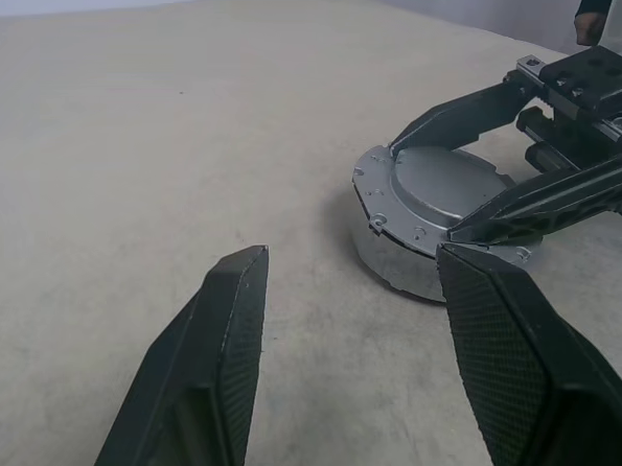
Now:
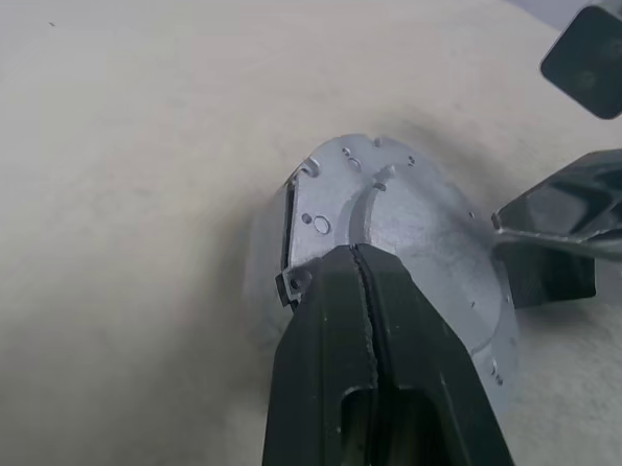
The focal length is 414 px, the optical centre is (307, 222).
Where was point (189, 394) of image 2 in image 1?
[324, 285]
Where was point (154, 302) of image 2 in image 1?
[294, 244]
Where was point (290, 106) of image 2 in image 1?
[361, 139]
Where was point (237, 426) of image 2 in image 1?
[354, 300]
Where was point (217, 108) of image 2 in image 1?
[313, 144]
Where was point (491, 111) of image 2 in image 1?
hidden
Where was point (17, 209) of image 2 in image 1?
[209, 204]
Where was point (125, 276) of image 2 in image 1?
[276, 232]
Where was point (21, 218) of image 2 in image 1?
[212, 208]
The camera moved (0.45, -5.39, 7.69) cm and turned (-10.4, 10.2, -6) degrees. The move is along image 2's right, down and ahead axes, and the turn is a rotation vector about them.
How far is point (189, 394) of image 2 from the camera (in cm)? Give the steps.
Match in image 1: (324, 285)
Lens distortion: small
With the camera's turn undone = (324, 285) rotated by (10.4, -10.2, 6) degrees = (247, 207)
Shift in y = 207 − 394 = -187 px
Pixels from centre = 207 − 222 = -15 px
Depth = (focal length × move down − pixels from centre × move ahead) ÷ shift = (414 × (-5.39) − (-15) × 7.69) ÷ (-187) = (-2231.46 − (-115.35)) ÷ (-187) = -2116.11 ÷ (-187) = 11.3 cm
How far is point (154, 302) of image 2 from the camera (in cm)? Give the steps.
Match in image 1: (294, 244)
Lens distortion: small
With the camera's turn undone = (294, 244) rotated by (10.4, -10.2, 6) degrees = (220, 163)
Shift in y = 163 − 302 = -139 px
Pixels from centre = 163 − 222 = -59 px
Depth = (focal length × move down − pixels from centre × move ahead) ÷ shift = (414 × (-5.39) − (-59) × 7.69) ÷ (-139) = (-2231.46 − (-453.71)) ÷ (-139) = -1777.75 ÷ (-139) = 12.8 cm
